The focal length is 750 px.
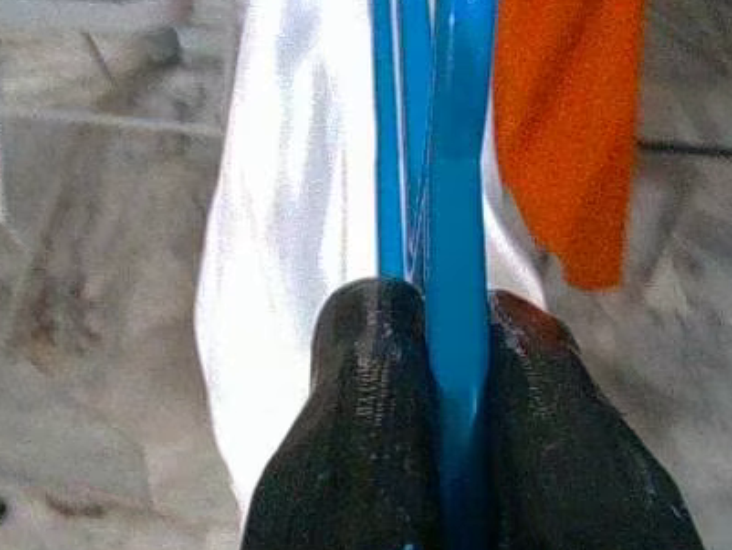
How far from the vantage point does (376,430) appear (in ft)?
0.210

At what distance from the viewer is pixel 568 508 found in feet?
0.194

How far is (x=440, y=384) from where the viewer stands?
0.073 meters

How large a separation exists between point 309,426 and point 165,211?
119.1 cm

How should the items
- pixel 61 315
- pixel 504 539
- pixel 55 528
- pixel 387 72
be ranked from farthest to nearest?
pixel 61 315
pixel 55 528
pixel 387 72
pixel 504 539

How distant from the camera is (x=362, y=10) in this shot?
167mm

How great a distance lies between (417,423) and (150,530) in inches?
34.00

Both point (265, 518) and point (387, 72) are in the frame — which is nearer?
point (265, 518)

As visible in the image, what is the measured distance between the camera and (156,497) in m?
0.870

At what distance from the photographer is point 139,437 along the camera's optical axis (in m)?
0.924

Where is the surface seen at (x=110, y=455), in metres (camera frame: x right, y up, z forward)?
(-0.312, -0.221, 0.908)

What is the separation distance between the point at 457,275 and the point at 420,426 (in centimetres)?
1.7

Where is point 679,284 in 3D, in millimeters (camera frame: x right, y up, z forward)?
(467, -13, 1083)

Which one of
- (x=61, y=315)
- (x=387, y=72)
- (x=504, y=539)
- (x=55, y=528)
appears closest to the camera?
(x=504, y=539)

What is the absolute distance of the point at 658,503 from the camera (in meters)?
0.061

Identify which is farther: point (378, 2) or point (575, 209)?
point (575, 209)

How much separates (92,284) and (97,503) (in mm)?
356

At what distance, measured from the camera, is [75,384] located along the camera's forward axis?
3.213 feet

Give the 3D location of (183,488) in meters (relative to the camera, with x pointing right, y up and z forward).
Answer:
(-0.216, -0.253, 0.879)

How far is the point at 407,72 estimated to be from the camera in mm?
138

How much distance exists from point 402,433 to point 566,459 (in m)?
0.014

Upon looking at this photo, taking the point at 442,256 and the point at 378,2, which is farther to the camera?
the point at 378,2
